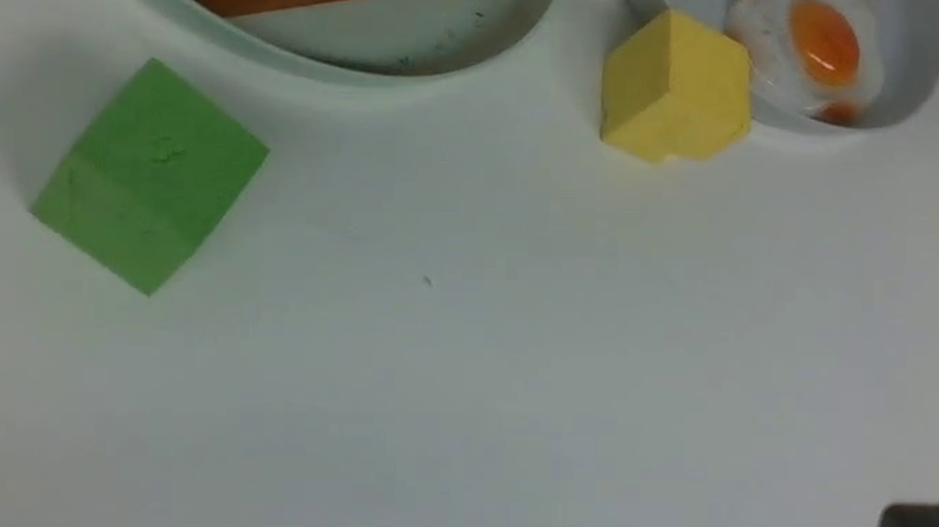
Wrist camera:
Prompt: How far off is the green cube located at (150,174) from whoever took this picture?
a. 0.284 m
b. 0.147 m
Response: a. 0.284 m

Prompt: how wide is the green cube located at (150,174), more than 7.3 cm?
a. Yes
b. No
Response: b. No

